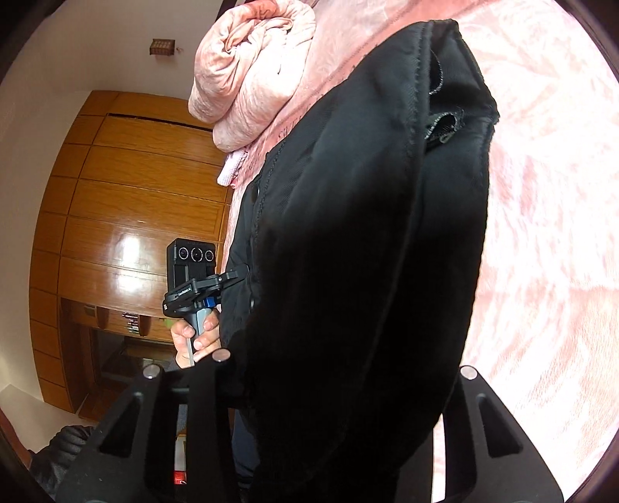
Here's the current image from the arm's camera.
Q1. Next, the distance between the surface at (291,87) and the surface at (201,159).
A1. 194 centimetres

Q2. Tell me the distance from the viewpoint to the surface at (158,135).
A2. 190 centimetres

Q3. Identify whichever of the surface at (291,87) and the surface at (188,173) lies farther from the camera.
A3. The surface at (188,173)

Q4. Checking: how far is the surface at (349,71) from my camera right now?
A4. 35 centimetres

